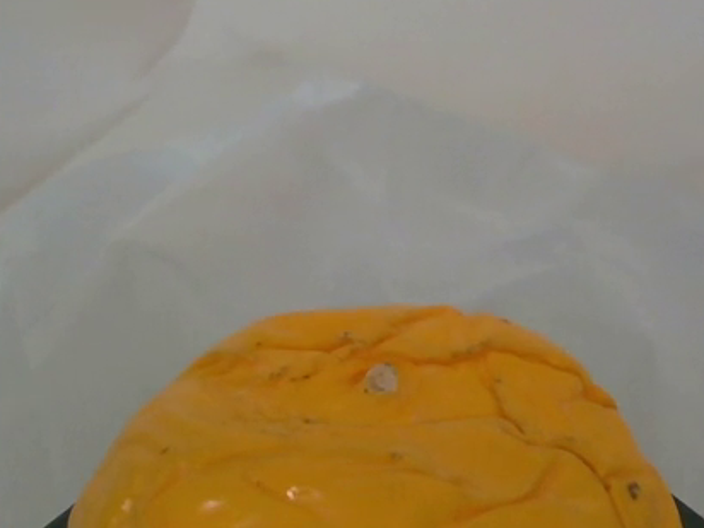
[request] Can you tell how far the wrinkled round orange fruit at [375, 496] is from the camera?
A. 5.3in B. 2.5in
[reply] B
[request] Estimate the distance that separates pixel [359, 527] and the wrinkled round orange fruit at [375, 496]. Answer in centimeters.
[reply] 0.3cm
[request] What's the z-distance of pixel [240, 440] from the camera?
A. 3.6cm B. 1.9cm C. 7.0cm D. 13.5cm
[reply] C
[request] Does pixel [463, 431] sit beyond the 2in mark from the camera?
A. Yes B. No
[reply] A
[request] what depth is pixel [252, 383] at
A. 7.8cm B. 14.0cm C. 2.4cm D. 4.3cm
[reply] A
